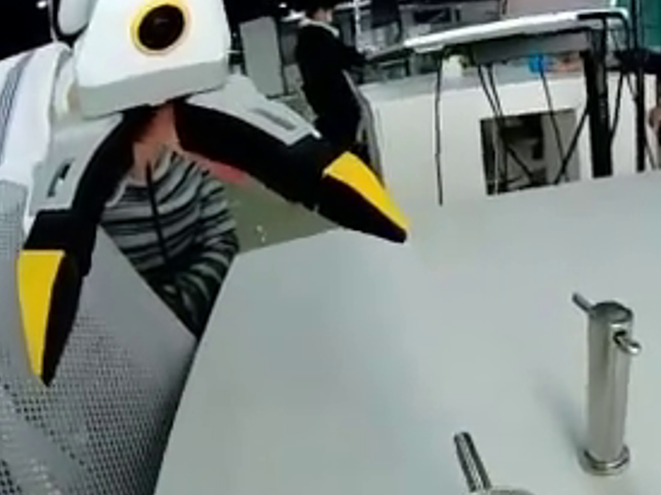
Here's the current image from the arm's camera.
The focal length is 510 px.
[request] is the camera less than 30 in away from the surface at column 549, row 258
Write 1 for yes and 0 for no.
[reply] 1
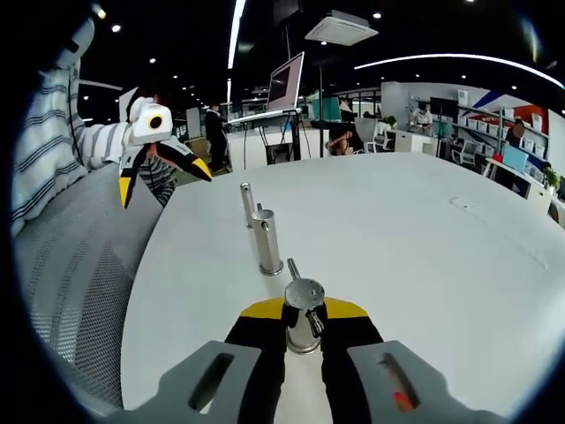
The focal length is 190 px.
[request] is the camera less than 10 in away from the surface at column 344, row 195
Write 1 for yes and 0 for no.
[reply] 0
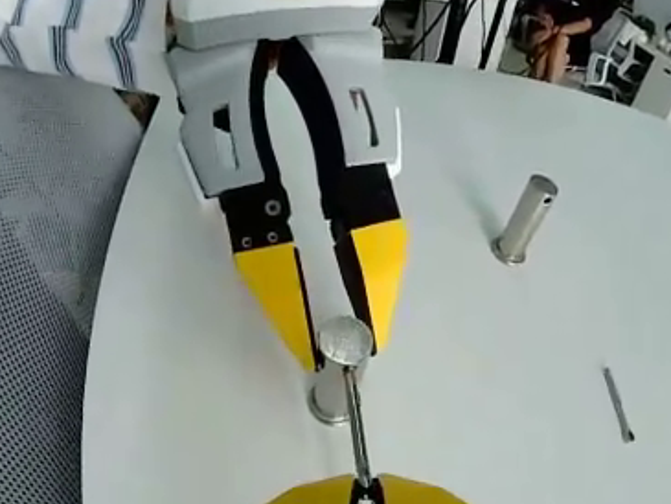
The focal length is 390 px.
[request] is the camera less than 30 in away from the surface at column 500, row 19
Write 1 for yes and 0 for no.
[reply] 0
